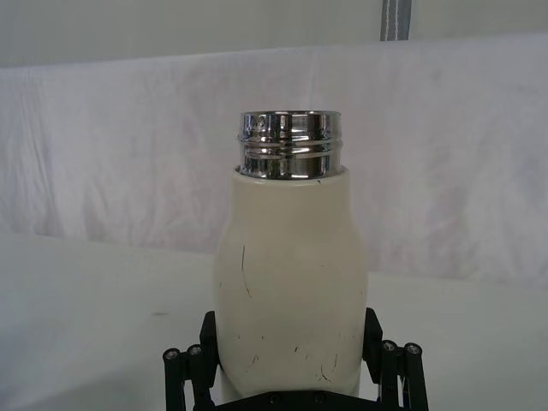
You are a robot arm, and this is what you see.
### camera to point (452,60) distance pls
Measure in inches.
16.8 inches.

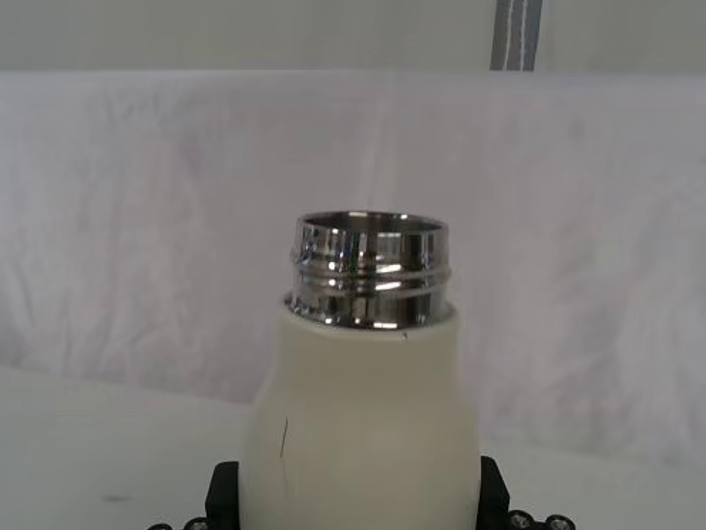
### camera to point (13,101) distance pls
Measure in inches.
22.9 inches.

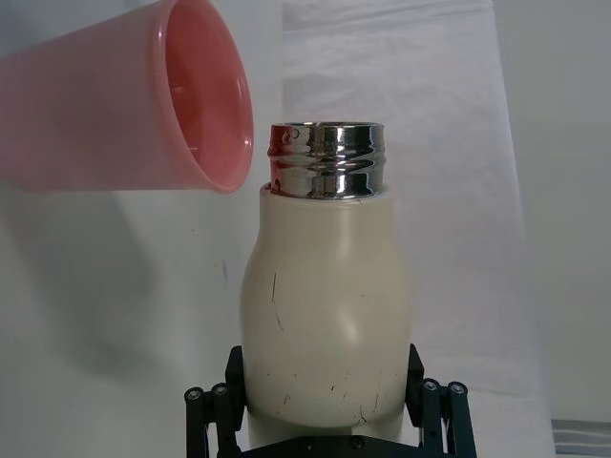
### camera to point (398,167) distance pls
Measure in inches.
20.6 inches.

